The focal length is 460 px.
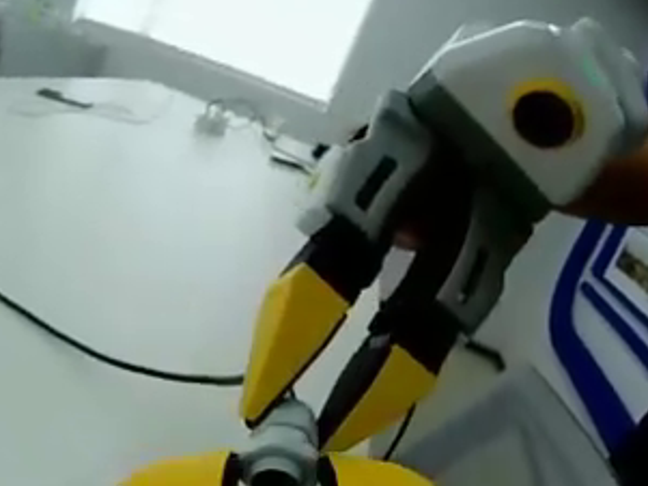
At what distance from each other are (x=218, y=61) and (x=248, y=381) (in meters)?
2.511

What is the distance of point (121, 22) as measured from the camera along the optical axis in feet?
7.731

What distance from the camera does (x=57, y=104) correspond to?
3.348ft

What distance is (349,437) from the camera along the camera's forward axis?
0.135m

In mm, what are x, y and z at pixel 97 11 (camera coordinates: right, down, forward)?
(-1392, -1486, 2356)

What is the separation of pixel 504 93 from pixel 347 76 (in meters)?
2.228

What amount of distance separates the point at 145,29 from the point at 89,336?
2548mm

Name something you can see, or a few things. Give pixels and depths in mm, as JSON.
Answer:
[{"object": "gland", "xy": [276, 450], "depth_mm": 110}]

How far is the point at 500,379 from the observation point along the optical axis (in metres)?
0.342

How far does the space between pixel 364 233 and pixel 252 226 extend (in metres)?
0.660

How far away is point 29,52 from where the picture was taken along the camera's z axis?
136.3cm

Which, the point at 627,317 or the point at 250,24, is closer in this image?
the point at 627,317

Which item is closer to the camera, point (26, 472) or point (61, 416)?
point (26, 472)

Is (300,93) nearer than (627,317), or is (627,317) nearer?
(627,317)

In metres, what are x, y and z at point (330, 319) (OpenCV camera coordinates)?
(0.002, 0.023, 0.138)

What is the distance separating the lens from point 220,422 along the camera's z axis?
1.161 feet

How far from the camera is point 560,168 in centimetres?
15.1

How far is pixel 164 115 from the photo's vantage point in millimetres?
1385
